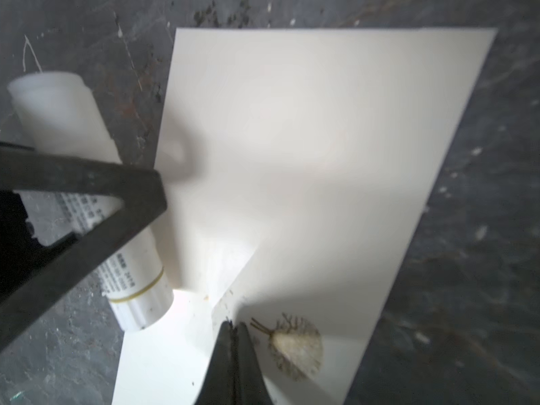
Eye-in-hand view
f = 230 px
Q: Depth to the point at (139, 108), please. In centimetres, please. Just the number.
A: 11.1
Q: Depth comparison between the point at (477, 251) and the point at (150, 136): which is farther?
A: point at (150, 136)
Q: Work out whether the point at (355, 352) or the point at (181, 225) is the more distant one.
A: point at (181, 225)
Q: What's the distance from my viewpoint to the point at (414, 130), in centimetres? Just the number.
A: 7.4
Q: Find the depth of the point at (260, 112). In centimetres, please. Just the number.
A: 8.8
